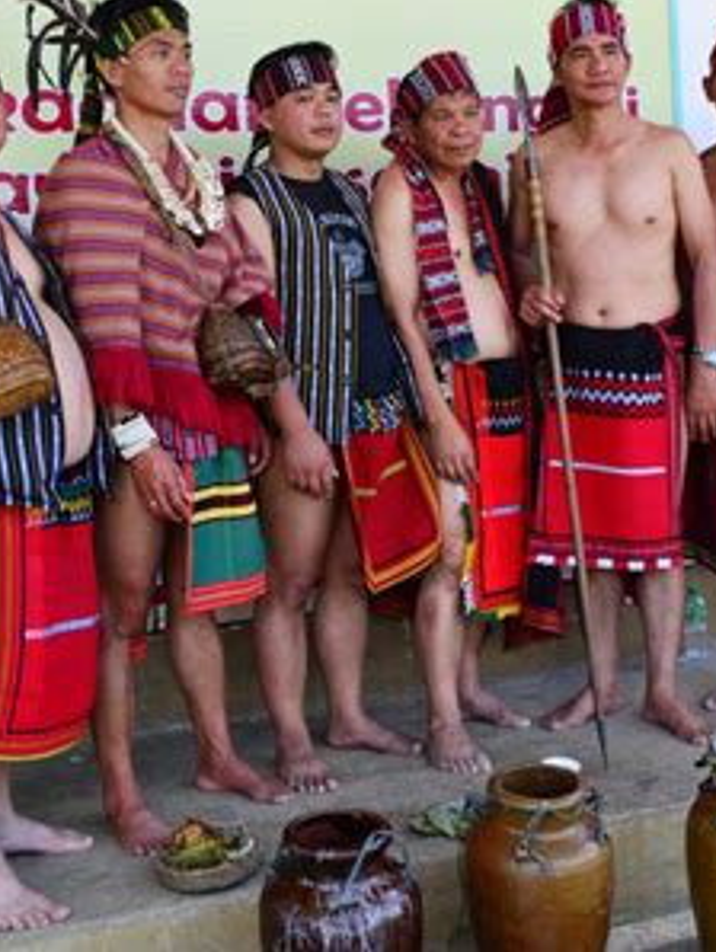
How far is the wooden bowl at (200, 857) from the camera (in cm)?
321.3
